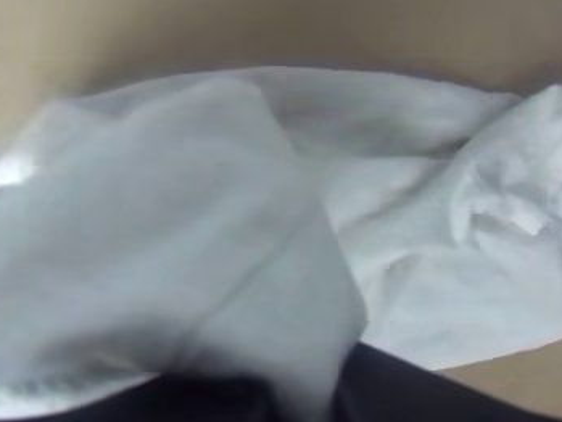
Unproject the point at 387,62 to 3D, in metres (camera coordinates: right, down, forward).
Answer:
(0.066, -0.092, 0.332)

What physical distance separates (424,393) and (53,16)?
0.752 feet

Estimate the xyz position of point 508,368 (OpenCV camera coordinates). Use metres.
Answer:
(0.166, 0.116, 0.374)

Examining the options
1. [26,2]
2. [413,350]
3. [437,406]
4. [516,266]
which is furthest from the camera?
[516,266]

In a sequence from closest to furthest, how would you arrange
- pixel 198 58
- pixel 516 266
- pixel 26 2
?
pixel 26 2, pixel 198 58, pixel 516 266

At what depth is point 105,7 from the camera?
24.1 cm

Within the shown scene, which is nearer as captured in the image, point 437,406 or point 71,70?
point 437,406

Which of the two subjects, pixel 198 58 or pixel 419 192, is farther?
pixel 419 192

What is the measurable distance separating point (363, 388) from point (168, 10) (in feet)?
0.760

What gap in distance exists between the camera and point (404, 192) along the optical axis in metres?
0.307

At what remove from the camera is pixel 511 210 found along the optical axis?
1.148 feet

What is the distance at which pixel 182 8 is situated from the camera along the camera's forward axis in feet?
0.861

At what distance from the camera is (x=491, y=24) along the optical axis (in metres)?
0.404

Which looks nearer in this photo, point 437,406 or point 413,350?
point 437,406

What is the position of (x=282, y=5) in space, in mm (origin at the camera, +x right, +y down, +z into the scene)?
(0, -114, 295)

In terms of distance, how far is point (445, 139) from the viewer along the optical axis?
0.332m

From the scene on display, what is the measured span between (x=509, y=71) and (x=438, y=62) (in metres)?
0.091

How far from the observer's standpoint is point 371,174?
11.37 inches

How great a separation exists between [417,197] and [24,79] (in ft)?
0.709

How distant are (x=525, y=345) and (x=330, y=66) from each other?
24.4cm

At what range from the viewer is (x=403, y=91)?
0.311 meters

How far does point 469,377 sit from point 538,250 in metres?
0.103

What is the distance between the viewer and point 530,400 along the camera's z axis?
15.64 inches
